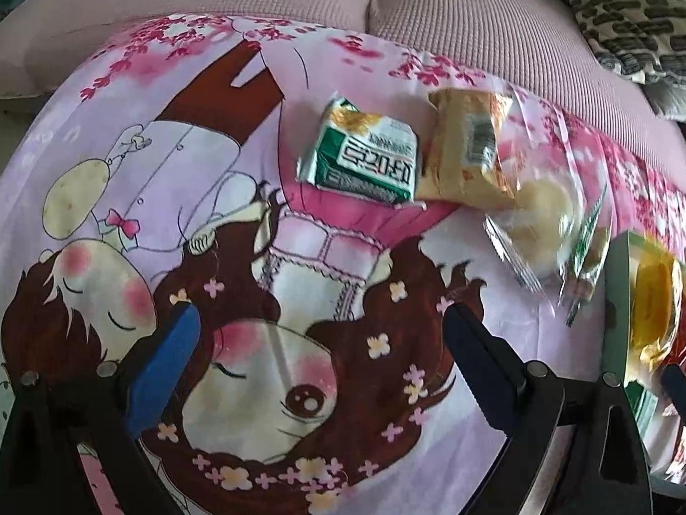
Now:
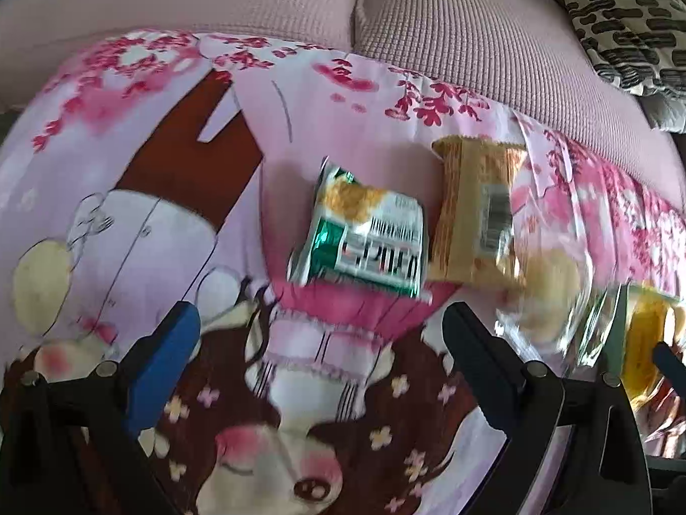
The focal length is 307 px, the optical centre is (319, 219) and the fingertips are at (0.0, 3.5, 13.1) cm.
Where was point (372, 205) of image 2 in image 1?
[370, 123]
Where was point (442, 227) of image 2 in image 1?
[433, 149]
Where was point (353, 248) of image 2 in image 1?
[354, 152]
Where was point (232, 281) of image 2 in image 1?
[249, 183]
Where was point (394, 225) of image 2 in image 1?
[389, 141]
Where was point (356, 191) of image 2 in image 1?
[357, 114]
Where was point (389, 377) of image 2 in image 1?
[387, 281]
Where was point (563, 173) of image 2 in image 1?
[558, 135]
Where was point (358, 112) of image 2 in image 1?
[365, 72]
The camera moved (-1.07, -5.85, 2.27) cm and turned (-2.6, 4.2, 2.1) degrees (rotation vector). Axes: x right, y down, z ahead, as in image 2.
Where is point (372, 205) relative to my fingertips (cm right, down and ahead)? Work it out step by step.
Match in image 1: (370, 123)
Lens distortion: small
Without the rotation = (370, 123) rotated by (2.6, -4.2, -2.1) degrees = (344, 107)
Disparity in y = 107 − 205 = -98 px
Pixels from centre = 107 − 219 = -112 px
Depth = (focal length × move down − pixels from centre × move ahead) ÷ disparity = (307 × (-5.85) − (-112) × 2.27) ÷ (-98) = (-1795.95 − (-254.24)) ÷ (-98) = -1541.71 ÷ (-98) = 15.7 cm
Right of the camera = (x − centre x) × depth ÷ focal length = (372 − 319) × 15.7 ÷ 307 = 2.7 cm
Down from the camera = (y − centre y) × depth ÷ focal length = (205 − 219) × 15.7 ÷ 307 = -0.7 cm
Offset = (right, down, depth) − fingertips = (2.7, -0.7, 15.7) − (0.0, 3.5, 13.1) = (2.7, -4.2, 2.6) cm
Would closing now pinch that exact spot? no
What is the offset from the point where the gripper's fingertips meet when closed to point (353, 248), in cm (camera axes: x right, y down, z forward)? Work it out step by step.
Match in image 1: (354, 152)
Lens distortion: small
Without the rotation = (354, 152) rotated by (2.6, -4.2, -2.1) degrees = (329, 137)
Disparity in y = 137 − 248 = -111 px
Pixels from centre = 137 − 219 = -82 px
Depth = (focal length × move down − pixels from centre × move ahead) ÷ disparity = (307 × (-5.85) − (-82) × 2.27) ÷ (-111) = (-1795.95 − (-186.14)) ÷ (-111) = -1609.81 ÷ (-111) = 14.5 cm
Right of the camera = (x − centre x) × depth ÷ focal length = (353 − 319) × 14.5 ÷ 307 = 1.6 cm
Down from the camera = (y − centre y) × depth ÷ focal length = (248 − 219) × 14.5 ÷ 307 = 1.4 cm
Offset = (right, down, depth) − fingertips = (1.6, 1.4, 14.5) − (0.0, 3.5, 13.1) = (1.6, -2.1, 1.4) cm
Would closing now pinch that exact spot? no
